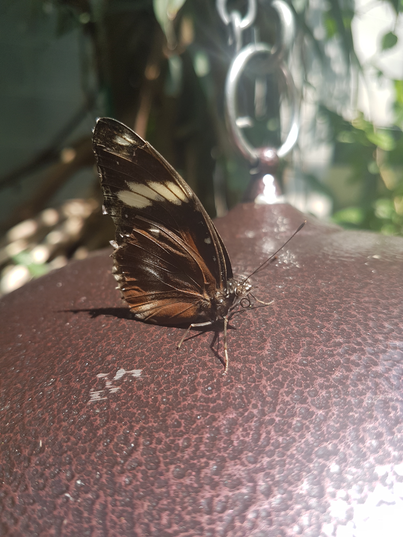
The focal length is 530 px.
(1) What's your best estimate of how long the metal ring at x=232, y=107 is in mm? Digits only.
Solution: 35
